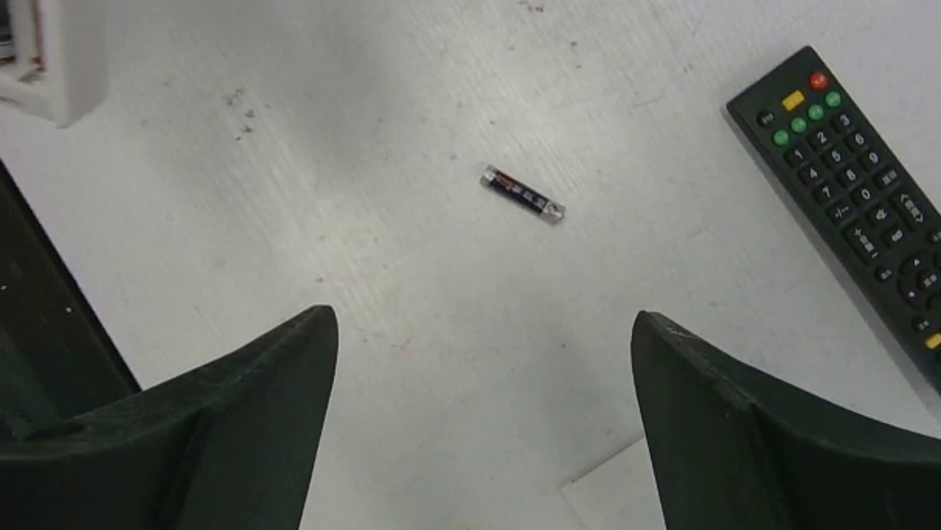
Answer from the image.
Knock the white remote located at (39,16) into the long black many-buttoned remote located at (878,226): which way does the long black many-buttoned remote located at (878,226) go on camera, right or left?
Right
If a perception system reported the long black many-buttoned remote located at (878,226)'s side relative to the gripper in the camera view with left and right swapped by a bug, which side would it report, left or right?
Left
Would the white remote located at (39,16) take up more of the picture if it were relocated to the long black many-buttoned remote located at (878,226)'s position?
No
Which way should a virtual pan shift the view, left or right, so that the white remote located at (39,16) drifts toward the edge?
Right
